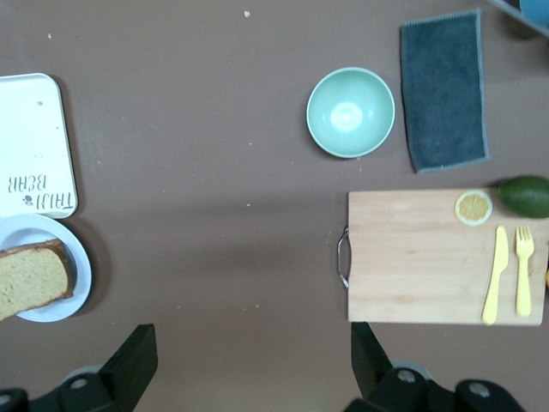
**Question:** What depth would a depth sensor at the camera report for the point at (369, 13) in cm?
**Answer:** 53.0

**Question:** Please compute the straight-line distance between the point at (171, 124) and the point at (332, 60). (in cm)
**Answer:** 29.9

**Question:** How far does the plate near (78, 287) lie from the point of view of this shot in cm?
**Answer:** 63.2

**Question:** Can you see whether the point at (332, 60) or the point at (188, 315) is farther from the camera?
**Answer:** point at (188, 315)

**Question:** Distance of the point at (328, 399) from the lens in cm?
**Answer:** 64.4

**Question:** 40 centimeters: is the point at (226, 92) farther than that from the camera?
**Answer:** yes

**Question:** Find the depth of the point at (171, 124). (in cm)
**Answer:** 59.1

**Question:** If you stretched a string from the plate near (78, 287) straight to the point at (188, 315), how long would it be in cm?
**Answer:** 21.6

